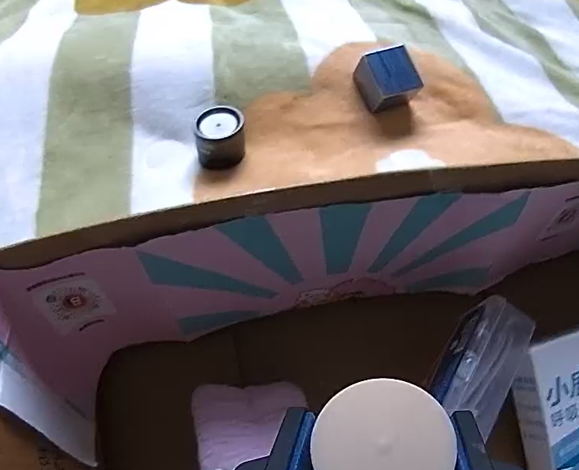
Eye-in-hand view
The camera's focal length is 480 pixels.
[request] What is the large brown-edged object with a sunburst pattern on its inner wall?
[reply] A cardboard box
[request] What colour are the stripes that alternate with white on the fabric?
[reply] The stripes are a muted green.
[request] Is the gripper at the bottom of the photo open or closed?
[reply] Closed around a round object
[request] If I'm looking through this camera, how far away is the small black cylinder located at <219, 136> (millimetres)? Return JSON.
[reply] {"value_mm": 307}
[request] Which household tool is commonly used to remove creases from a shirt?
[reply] An iron
